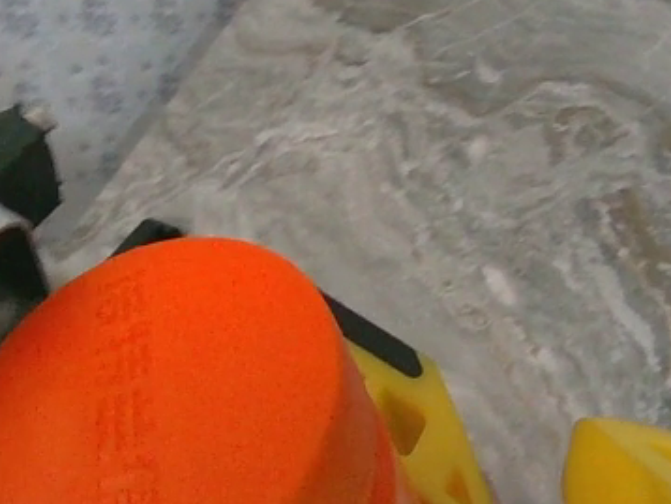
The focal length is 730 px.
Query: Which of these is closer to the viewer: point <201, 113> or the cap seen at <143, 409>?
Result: cap seen at <143, 409>
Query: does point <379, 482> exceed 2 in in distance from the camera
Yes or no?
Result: Yes
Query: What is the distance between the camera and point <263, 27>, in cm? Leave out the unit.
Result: 74.2
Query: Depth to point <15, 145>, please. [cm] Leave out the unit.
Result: 11.2
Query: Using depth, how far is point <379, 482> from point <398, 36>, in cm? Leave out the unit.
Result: 58.4
